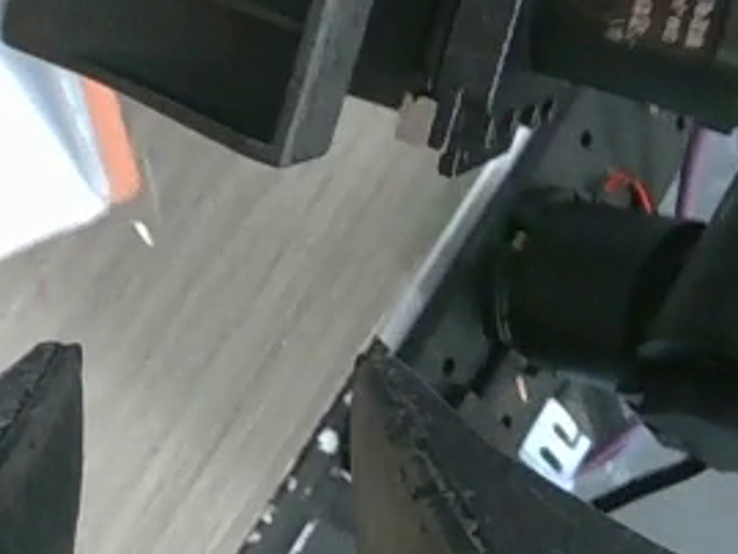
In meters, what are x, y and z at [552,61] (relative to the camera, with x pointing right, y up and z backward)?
(0.033, 0.040, -0.222)

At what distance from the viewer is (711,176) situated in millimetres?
495

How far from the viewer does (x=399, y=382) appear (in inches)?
5.01

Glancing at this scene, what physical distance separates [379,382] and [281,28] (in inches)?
3.79

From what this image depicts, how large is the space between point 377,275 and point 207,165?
0.080 meters

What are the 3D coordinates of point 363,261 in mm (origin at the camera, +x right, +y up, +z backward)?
(-3, 5, -395)

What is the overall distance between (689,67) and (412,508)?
138 millimetres

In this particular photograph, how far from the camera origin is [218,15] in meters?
0.212

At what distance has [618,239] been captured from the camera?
0.397m

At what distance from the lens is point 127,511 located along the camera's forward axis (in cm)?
35.1

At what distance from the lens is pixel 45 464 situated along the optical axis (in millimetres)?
115

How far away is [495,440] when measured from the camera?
442mm

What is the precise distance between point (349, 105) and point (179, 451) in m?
0.121

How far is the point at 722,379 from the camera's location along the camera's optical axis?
33.8 centimetres

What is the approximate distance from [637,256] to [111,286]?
0.168m

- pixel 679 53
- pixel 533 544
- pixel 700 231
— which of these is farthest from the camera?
pixel 700 231

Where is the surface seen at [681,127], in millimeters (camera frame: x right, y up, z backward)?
(122, 60, -484)

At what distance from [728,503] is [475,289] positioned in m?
0.215

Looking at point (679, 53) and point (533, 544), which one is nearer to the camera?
point (533, 544)

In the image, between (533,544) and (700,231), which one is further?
(700,231)

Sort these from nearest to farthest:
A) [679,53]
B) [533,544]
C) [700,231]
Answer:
[533,544] → [679,53] → [700,231]

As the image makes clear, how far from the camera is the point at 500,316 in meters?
0.421
